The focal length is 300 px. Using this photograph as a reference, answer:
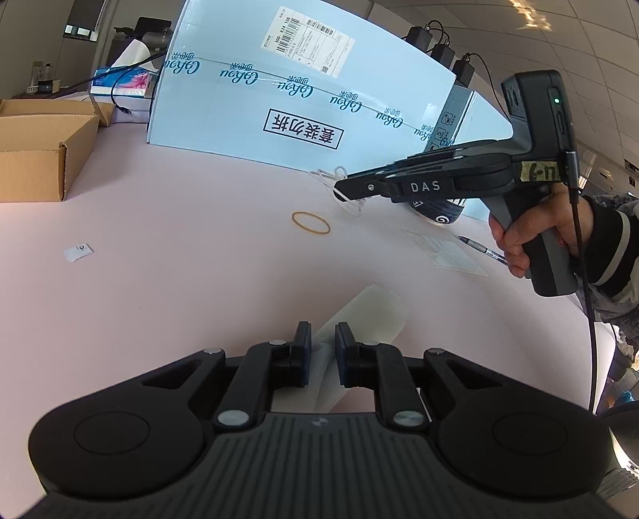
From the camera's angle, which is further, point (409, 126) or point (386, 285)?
point (409, 126)

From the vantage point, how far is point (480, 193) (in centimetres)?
15.8

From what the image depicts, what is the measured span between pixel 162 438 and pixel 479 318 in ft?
0.980

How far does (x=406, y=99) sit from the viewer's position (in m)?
0.458

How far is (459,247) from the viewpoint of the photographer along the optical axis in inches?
17.51

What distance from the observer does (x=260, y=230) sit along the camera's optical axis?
0.869 feet

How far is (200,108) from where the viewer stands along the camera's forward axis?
0.368 metres

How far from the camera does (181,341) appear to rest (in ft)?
0.451

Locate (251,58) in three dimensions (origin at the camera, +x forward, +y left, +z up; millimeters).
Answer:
(348, 97, 287)

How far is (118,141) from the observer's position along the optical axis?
0.346 metres

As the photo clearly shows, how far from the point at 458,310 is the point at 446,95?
0.430 m

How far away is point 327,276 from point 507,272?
14.74 inches

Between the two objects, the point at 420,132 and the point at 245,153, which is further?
the point at 420,132

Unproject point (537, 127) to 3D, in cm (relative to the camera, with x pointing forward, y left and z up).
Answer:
(13.2, -13.2, 8.0)

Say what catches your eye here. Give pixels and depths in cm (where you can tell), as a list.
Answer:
- folded shopping bag [368,315]
- pink desk [180,280]: 17.5 cm
- pale blue carton [280,80]: 38.2 cm
- tan rubber band [310,222]

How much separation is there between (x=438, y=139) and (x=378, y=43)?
0.266 meters

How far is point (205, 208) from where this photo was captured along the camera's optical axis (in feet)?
0.868

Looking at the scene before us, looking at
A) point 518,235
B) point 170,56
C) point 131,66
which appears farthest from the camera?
point 131,66
